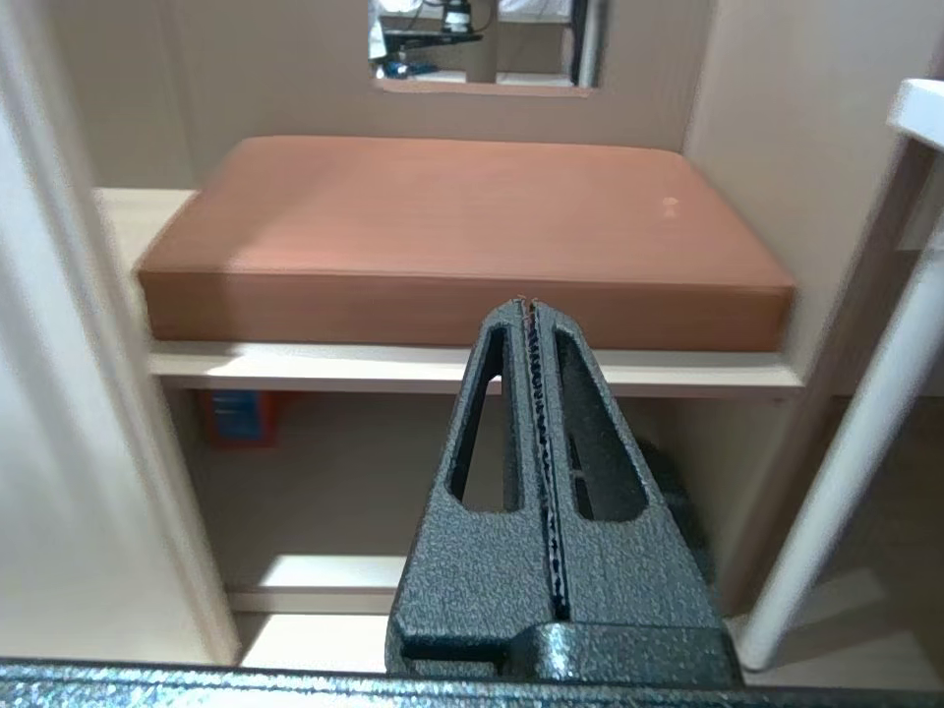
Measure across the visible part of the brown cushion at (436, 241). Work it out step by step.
Physical size ≈ 67.5 cm
Edge pixels: (158, 236), (765, 248)
Apparent size = sqrt((765 - 158)^2 + (248 - 236)^2) = 607 px
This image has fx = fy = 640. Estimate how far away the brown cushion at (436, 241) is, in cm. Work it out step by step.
Distance = focal length * physical size / apparent size = 640 * 67.5 / 607 = 71.2 cm
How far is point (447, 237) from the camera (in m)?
0.70
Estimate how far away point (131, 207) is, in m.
0.97
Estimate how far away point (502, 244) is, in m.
0.69
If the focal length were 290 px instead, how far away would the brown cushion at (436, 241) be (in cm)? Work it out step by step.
Distance = focal length * physical size / apparent size = 290 * 67.5 / 607 = 32.2 cm
